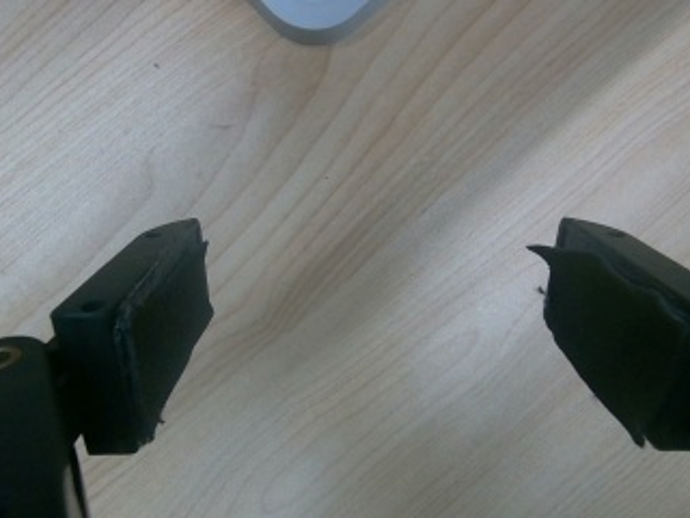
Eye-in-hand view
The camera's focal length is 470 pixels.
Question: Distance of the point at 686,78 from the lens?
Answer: Approximately 18.6 centimeters.

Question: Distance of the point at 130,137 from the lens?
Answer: Approximately 17.7 centimeters.

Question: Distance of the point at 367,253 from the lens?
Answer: Approximately 17.9 centimeters.

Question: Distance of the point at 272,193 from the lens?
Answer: Approximately 17.8 centimeters.

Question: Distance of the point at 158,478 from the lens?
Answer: Approximately 17.4 centimeters.

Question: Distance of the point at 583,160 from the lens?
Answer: Approximately 18.3 centimeters.

